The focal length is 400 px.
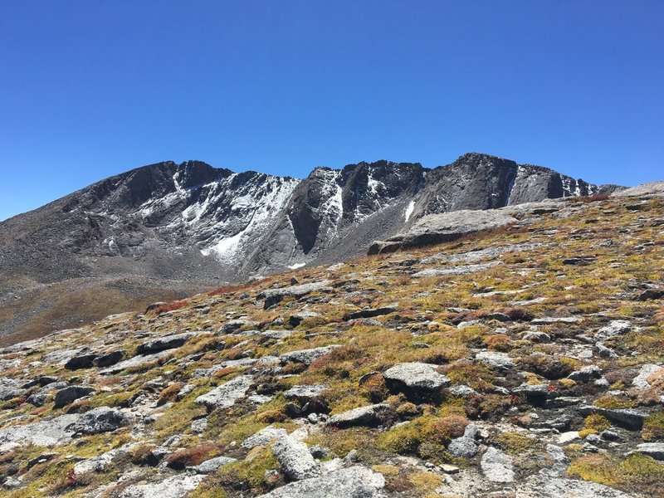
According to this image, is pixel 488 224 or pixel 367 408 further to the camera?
pixel 488 224

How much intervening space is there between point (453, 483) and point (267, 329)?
1648 cm

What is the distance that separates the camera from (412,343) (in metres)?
15.4

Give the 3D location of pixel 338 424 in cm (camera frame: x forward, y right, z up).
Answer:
(1073, 17, -466)

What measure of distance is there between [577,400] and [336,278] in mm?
26169

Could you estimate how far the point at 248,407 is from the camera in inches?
524

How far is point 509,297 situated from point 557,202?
3820 cm

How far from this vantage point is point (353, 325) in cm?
1973

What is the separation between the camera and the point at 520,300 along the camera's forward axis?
63.1 feet

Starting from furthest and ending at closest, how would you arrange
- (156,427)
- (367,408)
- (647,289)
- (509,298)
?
(509,298) → (647,289) → (156,427) → (367,408)

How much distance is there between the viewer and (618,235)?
98.2ft

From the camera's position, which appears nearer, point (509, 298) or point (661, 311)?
point (661, 311)

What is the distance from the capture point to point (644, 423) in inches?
324

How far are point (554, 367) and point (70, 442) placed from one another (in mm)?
15687

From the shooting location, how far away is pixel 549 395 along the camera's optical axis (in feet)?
33.2

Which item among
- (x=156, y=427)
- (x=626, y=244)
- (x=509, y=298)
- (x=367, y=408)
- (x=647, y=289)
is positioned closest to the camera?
(x=367, y=408)

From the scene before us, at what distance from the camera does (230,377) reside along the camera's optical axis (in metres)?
16.4

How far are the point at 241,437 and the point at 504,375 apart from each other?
766 centimetres

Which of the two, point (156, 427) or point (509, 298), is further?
point (509, 298)

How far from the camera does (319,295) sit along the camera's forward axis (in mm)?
29516

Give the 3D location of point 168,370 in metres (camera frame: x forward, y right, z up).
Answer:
(19.55, -7.93, -5.88)

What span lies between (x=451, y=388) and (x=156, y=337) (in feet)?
75.0

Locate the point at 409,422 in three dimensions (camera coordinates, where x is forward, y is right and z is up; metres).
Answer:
(10.05, 1.93, -4.32)
